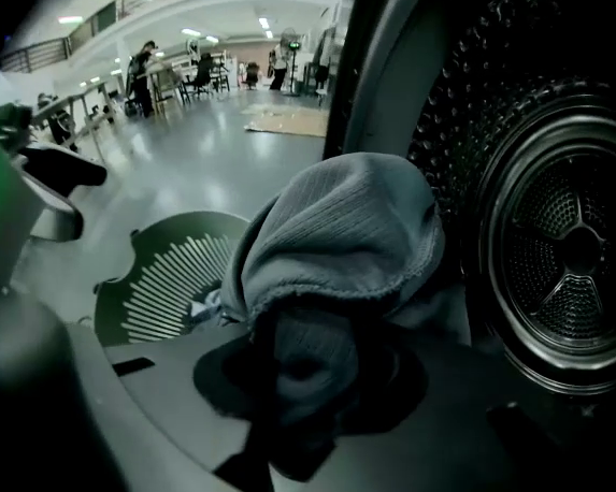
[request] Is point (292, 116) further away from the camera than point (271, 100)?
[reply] No
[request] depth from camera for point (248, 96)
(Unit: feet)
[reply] 7.6
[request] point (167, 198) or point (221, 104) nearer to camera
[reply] point (167, 198)
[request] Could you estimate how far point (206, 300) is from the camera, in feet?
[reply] 1.4
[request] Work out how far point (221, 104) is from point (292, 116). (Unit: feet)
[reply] 4.8
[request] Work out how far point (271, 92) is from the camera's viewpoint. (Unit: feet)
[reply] 8.7
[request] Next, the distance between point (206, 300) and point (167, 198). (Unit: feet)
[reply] 2.1
